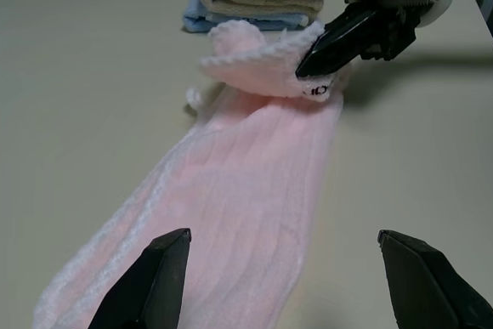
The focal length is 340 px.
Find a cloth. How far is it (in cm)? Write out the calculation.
Position in the image: (199, 20)
Endpoints: (183, 16), (306, 16)
Apparent size = 306 - 183 = 123 px
Physical size ≈ 17.3 cm
Distance = focal length * physical size / apparent size = 340 * 17.3 / 123 = 47.8 cm
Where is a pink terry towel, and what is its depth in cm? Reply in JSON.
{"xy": [239, 182], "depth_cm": 24.0}
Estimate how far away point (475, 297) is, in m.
0.08
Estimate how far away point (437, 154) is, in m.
0.27
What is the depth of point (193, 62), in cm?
40.3
